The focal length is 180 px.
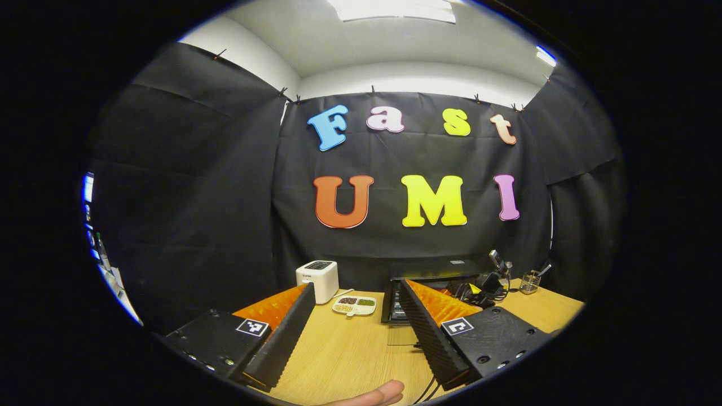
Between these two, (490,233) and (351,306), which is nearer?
(351,306)

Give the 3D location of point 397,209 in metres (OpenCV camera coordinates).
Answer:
(0.184, 0.015, 0.845)

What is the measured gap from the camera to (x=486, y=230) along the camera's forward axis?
0.741 metres

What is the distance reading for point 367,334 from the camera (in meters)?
0.385

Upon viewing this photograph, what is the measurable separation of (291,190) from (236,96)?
690mm

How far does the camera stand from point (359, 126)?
962 mm

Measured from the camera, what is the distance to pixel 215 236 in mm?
569

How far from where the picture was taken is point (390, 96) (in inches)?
38.60

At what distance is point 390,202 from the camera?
85.7cm

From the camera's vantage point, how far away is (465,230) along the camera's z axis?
2.514ft

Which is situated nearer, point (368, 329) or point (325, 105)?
point (368, 329)

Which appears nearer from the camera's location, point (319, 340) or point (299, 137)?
point (319, 340)

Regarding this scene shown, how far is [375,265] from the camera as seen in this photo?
0.790m

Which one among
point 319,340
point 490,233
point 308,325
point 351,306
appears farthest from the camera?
point 490,233

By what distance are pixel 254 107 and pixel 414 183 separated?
98.4cm

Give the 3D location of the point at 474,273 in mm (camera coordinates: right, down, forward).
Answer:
(323, 212, 394)

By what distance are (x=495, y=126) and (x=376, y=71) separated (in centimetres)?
133.1

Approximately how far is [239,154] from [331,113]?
2.067 feet

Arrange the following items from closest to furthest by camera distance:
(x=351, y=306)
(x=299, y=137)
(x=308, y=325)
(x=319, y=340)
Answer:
1. (x=319, y=340)
2. (x=308, y=325)
3. (x=351, y=306)
4. (x=299, y=137)

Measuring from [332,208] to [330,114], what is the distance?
2.222 feet

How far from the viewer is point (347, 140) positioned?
3.127 feet

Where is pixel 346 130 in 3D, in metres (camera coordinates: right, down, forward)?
(-0.070, -0.503, 0.962)

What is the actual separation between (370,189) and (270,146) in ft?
1.977
